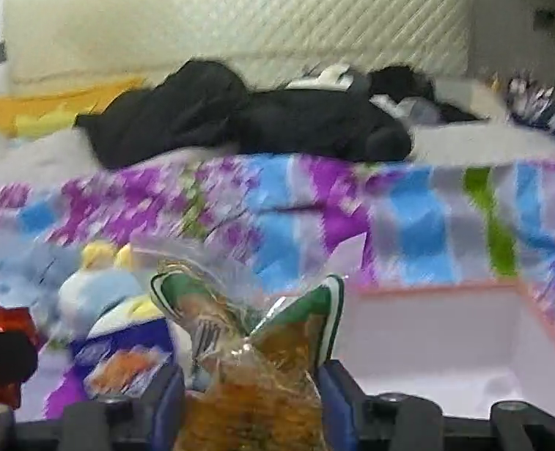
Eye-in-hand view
(1) Am I right that point (173, 110) is closer to the camera than point (156, 64), or not? Reply YES or NO.
Solution: YES
(2) Find the depth of point (70, 441). I need it in cm. No need to be exact.
Solution: 8cm
(3) Need depth of point (357, 148) from the camera. I need it in cm. No need to be exact.
Solution: 99cm
(4) How far is it from point (70, 441) over to point (173, 110)? I need it in cm. No need to be exact.
Solution: 109cm
(5) Work out which of point (543, 113) and point (514, 193) is closer to the camera.
Solution: point (514, 193)
(6) Depth estimate for point (43, 317), please. I need it in cm. No need to be exact.
Solution: 67cm
(7) How long would a straight line from point (514, 193) to point (357, 148) be? I need it in cm. No need to be exact.
Solution: 30cm
